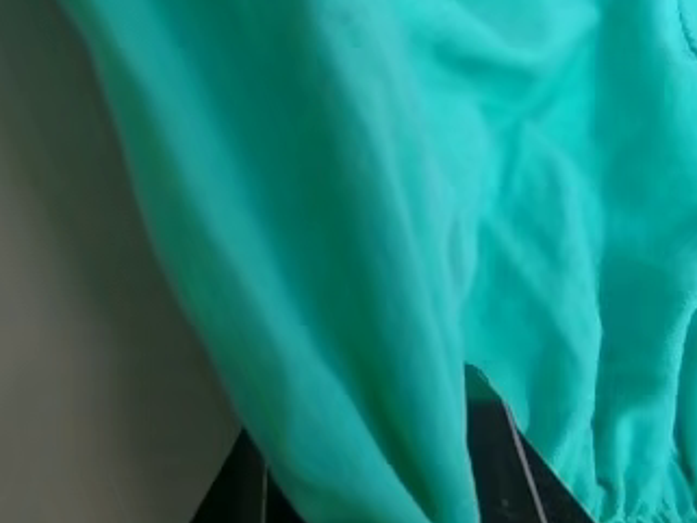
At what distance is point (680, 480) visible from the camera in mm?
127

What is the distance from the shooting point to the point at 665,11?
16.0cm

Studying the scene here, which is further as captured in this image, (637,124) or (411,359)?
(637,124)

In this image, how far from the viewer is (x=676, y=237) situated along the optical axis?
138 mm

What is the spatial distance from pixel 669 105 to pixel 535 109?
0.030 metres

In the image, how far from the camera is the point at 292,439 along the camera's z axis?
0.064 meters

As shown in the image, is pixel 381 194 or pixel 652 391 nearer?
pixel 381 194

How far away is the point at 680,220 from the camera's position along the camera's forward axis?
140 millimetres

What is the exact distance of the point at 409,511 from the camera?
0.204ft

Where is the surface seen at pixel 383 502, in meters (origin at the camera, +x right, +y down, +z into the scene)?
(0.003, 0.018, 0.062)

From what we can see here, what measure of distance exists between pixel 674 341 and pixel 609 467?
0.94 inches

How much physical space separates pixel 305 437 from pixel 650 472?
0.239 ft

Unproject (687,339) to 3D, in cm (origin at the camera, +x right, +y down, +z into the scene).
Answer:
(5.3, 1.2, 13.5)

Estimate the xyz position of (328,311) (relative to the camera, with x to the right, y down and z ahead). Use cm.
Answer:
(-0.2, 0.4, 6.6)

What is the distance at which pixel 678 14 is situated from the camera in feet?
0.549

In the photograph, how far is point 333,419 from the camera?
0.210ft

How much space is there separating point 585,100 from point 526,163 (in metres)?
0.025

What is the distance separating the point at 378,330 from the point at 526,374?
51mm

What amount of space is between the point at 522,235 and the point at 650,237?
1.13 inches

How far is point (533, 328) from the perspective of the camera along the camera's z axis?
11.4cm
